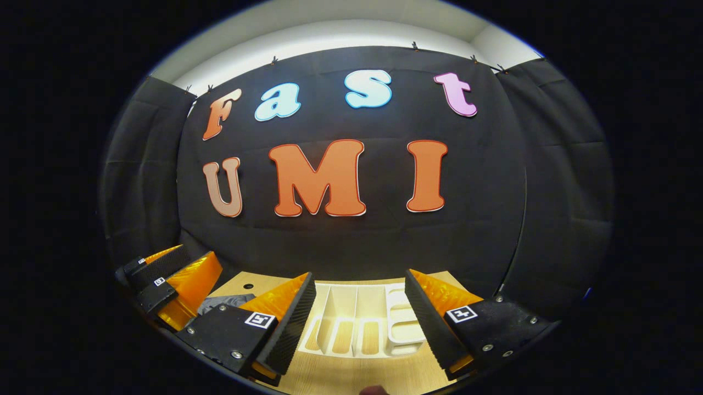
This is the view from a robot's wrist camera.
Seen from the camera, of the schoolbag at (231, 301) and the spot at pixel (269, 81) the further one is the spot at pixel (269, 81).
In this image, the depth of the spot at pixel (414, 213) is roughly 623 mm.
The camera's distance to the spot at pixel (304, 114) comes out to 573 mm.
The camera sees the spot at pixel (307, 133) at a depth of 585 mm.
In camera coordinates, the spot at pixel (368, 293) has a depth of 439 mm.
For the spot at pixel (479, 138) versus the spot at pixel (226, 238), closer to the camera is the spot at pixel (479, 138).
